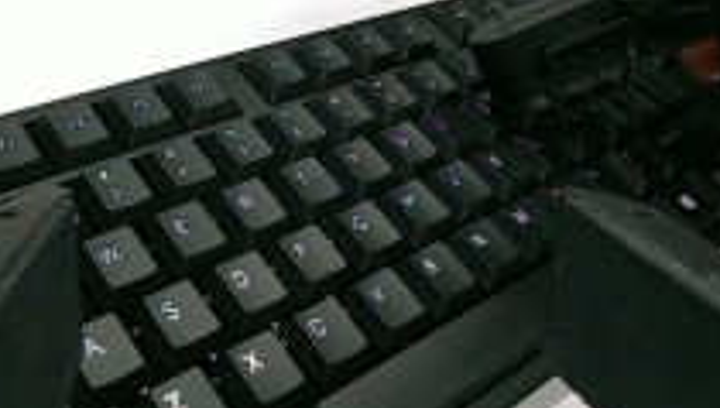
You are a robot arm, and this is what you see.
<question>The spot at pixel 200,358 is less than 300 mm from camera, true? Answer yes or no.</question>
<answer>yes</answer>
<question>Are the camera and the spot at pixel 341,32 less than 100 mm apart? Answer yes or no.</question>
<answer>no</answer>
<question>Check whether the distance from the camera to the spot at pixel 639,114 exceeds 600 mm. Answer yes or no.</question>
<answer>no</answer>
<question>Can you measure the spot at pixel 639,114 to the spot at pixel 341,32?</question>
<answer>108 mm</answer>
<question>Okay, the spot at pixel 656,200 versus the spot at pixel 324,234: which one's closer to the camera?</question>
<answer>the spot at pixel 324,234</answer>
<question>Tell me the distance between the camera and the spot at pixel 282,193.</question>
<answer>196 mm</answer>
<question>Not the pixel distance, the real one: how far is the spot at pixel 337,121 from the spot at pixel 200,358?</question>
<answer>86 mm</answer>
